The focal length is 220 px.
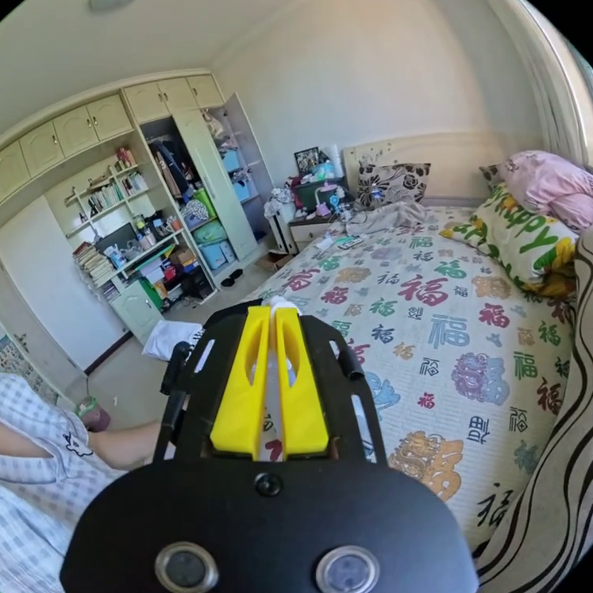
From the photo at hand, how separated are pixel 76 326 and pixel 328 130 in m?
4.32

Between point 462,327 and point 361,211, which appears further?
point 361,211

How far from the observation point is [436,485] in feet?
1.19

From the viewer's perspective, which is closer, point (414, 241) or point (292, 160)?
point (414, 241)

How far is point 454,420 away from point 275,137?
3586 mm

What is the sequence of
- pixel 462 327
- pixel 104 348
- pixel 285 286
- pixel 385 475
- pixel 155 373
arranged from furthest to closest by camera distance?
pixel 104 348 > pixel 155 373 > pixel 285 286 > pixel 462 327 > pixel 385 475

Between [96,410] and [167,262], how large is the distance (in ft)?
7.28

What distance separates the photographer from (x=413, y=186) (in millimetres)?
1883

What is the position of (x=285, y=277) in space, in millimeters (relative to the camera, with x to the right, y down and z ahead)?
(-76, -134, 1556)

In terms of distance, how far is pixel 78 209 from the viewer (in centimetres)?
200.3

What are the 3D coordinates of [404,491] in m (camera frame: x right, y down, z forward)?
(0.030, 0.048, 0.040)

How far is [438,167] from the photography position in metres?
1.82

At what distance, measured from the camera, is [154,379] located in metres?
1.84

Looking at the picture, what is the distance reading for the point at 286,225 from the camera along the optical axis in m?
2.82

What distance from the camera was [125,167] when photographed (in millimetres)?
2333

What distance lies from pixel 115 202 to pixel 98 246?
2.300ft

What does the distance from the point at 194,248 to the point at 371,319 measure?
2.69 meters

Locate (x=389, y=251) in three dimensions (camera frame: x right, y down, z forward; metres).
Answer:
(0.629, -0.308, 1.441)

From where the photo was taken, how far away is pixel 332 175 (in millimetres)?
2415

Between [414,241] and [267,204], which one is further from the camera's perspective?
[267,204]

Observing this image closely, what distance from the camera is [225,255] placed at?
3361mm

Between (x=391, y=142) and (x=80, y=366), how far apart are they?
5.05m

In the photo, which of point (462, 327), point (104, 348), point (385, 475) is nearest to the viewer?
point (385, 475)
